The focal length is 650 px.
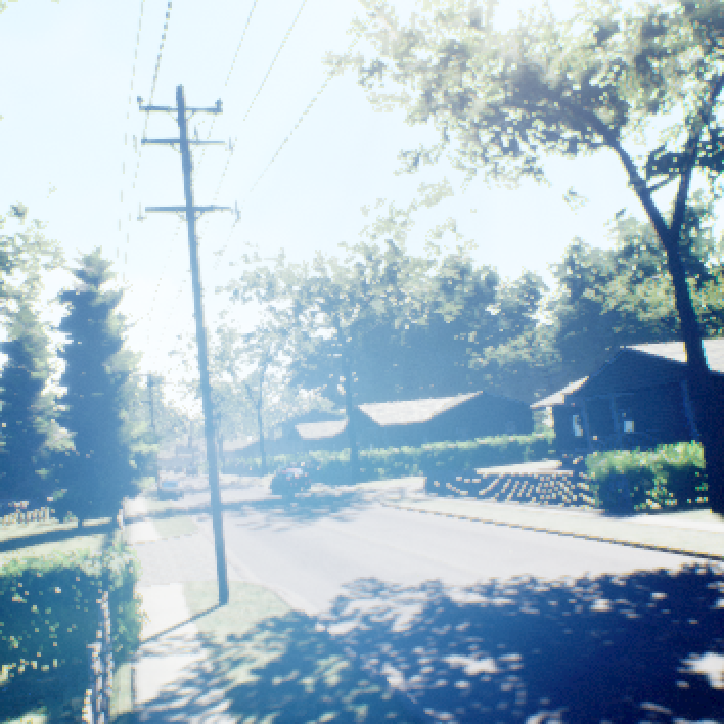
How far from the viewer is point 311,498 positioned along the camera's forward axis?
40985mm

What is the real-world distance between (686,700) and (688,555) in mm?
8599

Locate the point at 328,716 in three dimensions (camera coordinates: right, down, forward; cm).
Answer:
(-45, 408, 771)

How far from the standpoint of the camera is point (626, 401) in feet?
150

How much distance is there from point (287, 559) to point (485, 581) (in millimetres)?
6706

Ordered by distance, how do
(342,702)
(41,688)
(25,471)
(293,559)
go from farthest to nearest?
(25,471) → (293,559) → (41,688) → (342,702)

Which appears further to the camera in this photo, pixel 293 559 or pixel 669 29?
pixel 669 29

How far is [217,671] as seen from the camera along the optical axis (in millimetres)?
9441

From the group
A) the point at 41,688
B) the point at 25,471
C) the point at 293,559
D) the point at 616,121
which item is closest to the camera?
the point at 41,688

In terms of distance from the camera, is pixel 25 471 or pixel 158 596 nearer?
pixel 158 596

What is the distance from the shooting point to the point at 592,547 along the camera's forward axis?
17.7 m

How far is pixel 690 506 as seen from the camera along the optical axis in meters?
23.6

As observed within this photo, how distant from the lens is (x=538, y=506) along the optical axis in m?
26.3

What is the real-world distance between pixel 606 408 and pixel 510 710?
138 feet

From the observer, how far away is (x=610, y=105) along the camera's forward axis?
25.7 m

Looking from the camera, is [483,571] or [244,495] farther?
[244,495]

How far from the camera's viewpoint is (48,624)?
986 cm

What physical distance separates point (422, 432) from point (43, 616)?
57107mm

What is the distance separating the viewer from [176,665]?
32.3 ft

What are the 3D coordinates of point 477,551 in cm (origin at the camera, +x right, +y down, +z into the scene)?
(288, 500, 1825)

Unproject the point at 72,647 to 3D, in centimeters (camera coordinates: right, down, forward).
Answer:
(-468, 458, 1003)

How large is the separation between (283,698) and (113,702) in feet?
7.83

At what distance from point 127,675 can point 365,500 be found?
88.4 feet
